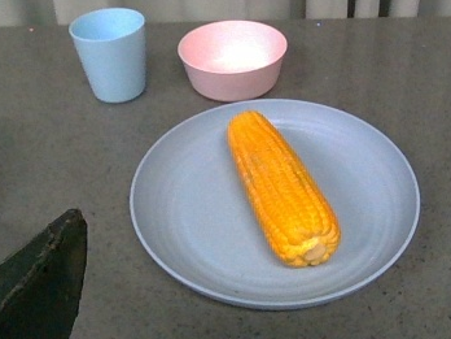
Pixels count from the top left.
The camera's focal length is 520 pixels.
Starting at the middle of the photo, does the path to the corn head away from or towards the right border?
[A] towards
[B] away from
[A]
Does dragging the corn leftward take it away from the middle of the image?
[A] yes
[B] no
[B]
